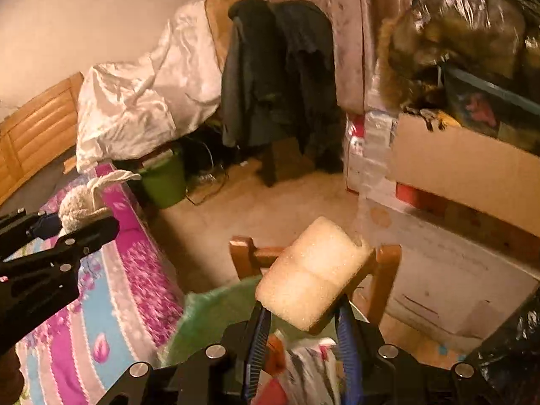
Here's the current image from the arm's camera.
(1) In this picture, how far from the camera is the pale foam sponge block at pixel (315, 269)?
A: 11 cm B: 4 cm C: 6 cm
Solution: A
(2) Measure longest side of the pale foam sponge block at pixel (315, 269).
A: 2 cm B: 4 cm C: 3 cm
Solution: B
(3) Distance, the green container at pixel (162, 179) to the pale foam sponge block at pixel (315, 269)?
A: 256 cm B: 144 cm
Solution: B
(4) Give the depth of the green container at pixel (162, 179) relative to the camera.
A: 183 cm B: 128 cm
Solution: B
